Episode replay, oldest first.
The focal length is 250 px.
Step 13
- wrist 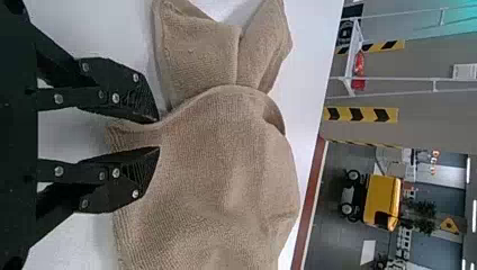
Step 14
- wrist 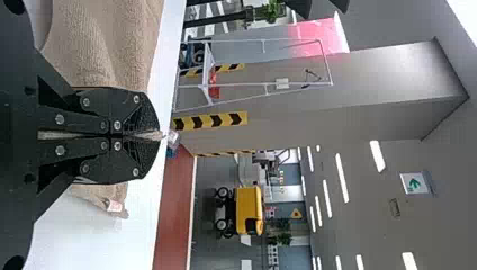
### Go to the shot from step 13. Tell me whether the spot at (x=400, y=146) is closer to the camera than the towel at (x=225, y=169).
No.

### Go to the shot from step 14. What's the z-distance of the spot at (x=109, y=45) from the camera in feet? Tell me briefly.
Roughly 1.2 ft.

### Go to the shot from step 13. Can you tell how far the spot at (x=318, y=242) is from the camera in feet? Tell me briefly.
Around 10.1 ft.

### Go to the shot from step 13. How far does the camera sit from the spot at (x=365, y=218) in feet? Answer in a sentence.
I'd estimate 11.4 ft.

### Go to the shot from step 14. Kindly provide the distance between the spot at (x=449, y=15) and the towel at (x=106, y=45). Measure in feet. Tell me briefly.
roughly 9.5 ft

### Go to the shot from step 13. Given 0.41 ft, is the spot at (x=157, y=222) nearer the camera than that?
No.

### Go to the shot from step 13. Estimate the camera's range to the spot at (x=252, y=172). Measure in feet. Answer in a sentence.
It's 0.8 ft away.

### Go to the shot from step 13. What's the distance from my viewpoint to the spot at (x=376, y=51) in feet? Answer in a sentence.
That's 6.9 ft.

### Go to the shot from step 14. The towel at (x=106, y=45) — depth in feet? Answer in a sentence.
I'd say 1.1 ft.

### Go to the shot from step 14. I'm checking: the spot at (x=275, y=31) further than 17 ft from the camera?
No.

